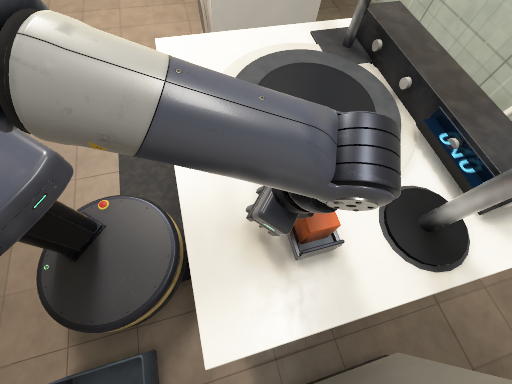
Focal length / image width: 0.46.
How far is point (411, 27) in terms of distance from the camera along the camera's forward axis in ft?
1.999

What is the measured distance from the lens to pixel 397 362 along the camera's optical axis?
957 mm

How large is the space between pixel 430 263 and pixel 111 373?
1.325m

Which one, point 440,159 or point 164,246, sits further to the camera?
point 164,246

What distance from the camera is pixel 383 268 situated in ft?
1.379

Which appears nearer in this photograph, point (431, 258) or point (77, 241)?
point (431, 258)

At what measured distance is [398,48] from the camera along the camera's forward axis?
57.2cm

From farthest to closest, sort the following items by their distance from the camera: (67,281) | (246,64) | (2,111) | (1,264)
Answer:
(1,264), (67,281), (246,64), (2,111)

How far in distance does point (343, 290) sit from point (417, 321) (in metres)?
1.194

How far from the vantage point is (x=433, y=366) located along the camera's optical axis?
0.829 meters

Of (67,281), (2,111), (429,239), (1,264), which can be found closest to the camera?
(2,111)

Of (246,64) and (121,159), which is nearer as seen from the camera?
(246,64)

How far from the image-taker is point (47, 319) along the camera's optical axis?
1.160m

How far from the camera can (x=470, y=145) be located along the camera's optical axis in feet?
1.519

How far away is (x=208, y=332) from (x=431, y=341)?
1.370 metres

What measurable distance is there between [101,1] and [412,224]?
3165mm

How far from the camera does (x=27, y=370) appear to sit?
1.072 m

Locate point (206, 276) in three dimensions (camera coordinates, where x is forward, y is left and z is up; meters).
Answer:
(0.398, 0.080, -0.137)

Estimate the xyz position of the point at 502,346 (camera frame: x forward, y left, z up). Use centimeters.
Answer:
(122.1, -122.4, -76.7)

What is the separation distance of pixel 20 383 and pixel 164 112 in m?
1.578

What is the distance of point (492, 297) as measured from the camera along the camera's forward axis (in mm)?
1323

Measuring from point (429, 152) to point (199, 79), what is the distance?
1.873 feet

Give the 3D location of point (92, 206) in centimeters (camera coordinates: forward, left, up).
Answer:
(114.2, 76.0, -6.7)
